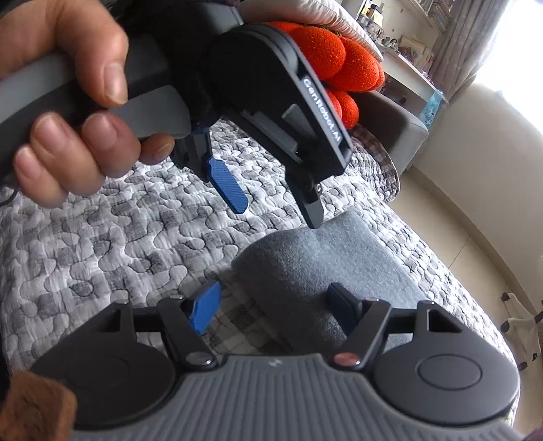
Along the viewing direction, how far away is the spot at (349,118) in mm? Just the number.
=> 543
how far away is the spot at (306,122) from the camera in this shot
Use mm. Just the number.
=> 109
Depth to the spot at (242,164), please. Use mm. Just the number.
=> 310
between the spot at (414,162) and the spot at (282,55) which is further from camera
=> spot at (414,162)
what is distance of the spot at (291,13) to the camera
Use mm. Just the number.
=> 397
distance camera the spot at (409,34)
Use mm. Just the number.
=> 1314
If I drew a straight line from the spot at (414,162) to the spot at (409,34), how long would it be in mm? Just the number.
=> 1101
